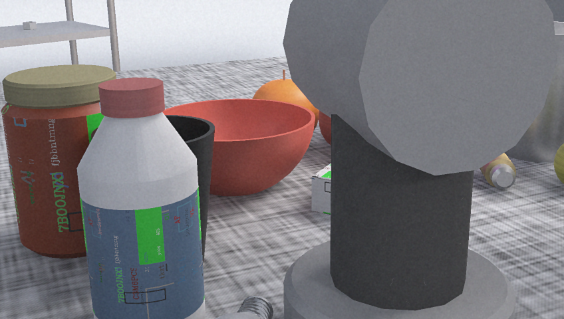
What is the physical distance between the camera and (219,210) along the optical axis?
1.685 feet

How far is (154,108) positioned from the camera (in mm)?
318

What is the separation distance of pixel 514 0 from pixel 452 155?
0.06m

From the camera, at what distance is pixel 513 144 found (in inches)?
10.96

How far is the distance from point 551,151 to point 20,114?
43.8 cm

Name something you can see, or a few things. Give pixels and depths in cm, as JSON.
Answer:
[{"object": "bottle", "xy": [141, 209], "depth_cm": 31.3}, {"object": "bowl", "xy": [253, 155], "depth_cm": 49.6}, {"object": "plug", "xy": [499, 172], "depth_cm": 53.2}, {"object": "jar", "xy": [50, 151], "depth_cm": 41.1}]

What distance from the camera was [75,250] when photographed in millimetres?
433

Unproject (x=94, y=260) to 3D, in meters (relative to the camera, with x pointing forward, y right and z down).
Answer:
(0.329, -0.090, 0.048)

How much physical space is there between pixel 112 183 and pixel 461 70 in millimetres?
159

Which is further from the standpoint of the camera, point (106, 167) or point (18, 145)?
point (18, 145)

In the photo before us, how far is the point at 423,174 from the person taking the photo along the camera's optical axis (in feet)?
0.94

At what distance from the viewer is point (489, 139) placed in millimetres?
274

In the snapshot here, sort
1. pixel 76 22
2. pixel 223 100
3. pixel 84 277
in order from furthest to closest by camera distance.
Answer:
pixel 76 22, pixel 223 100, pixel 84 277

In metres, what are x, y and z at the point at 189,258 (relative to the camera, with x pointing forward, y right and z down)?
(0.336, -0.045, 0.049)

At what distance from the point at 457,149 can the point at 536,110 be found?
0.04m

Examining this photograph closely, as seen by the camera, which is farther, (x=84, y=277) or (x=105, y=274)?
(x=84, y=277)

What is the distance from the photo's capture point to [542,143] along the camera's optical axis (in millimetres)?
601

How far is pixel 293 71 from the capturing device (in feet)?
1.09
